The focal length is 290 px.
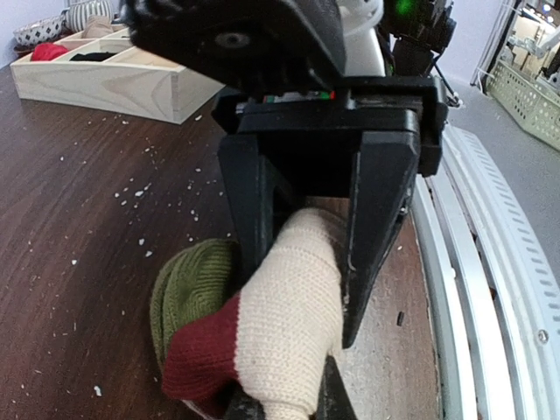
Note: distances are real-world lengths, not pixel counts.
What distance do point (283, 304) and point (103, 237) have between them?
0.407 feet

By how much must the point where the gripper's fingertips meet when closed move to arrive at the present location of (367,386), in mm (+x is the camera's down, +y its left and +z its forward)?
(23, -35, 21)

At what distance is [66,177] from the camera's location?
0.564ft

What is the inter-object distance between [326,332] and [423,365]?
0.08m

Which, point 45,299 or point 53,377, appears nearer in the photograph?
point 53,377

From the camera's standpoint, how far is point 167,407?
96mm

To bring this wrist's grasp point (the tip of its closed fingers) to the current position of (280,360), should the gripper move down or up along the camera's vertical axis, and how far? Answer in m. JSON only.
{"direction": "up", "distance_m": 0.017}

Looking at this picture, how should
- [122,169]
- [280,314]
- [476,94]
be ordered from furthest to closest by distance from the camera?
[476,94], [122,169], [280,314]

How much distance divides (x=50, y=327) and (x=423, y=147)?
0.19m

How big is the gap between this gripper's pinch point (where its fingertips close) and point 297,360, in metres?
0.03

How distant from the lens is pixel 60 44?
273 millimetres

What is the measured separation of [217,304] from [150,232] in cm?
6.6

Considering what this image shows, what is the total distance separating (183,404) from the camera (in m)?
0.10

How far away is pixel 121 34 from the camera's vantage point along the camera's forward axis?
0.967 ft

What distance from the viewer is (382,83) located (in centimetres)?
9.8

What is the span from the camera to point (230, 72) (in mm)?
66

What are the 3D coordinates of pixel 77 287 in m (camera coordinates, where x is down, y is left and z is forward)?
(0.036, 0.108, 0.122)

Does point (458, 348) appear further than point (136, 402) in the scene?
Yes

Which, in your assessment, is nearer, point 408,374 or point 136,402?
point 136,402

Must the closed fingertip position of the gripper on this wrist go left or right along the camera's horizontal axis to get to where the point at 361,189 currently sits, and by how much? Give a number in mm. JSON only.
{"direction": "right", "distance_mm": 23}

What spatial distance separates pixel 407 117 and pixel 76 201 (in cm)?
19.3

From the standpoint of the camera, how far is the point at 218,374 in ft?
0.23

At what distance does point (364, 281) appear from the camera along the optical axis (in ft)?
0.31

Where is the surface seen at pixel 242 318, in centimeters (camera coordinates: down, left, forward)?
(2.7, 1.2, 7.6)

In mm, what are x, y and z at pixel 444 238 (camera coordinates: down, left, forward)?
(14, -111, 188)

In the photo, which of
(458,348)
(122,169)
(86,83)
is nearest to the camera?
(458,348)

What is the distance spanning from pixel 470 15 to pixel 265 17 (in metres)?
0.69
